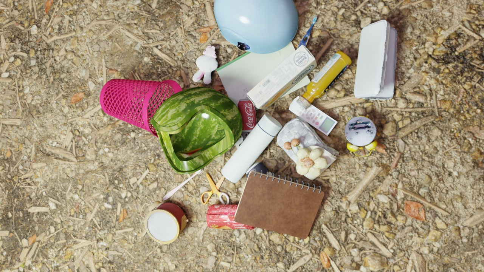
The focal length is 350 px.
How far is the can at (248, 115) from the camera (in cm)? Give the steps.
Endpoints: (243, 99), (250, 131)
Physical size ≈ 10.1 cm
Size in the image = √((250 − 243)² + (131 − 99)²) = 33 px
Distance from the camera = focal length × physical size / size in the image = 350 × 10.1 / 33 = 107.1 cm
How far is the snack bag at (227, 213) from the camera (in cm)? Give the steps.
Endpoints: (208, 226), (254, 227)
Physical size ≈ 14.2 cm
Size in the image = √((254 − 208)² + (227 − 226)²) = 46 px
Distance from the camera = focal length × physical size / size in the image = 350 × 14.2 / 46 = 108.0 cm
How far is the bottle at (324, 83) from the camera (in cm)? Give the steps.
Endpoints: (346, 54), (301, 105)
Physical size ≈ 19.3 cm
Size in the image = √((346 − 301)² + (105 − 54)²) = 68 px
Distance from the camera = focal length × physical size / size in the image = 350 × 19.3 / 68 = 99.3 cm
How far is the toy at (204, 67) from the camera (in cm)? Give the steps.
Endpoints: (212, 45), (204, 83)
Physical size ≈ 12.6 cm
Size in the image = √((212 − 204)² + (83 − 45)²) = 39 px
Distance from the camera = focal length × physical size / size in the image = 350 × 12.6 / 39 = 113.1 cm
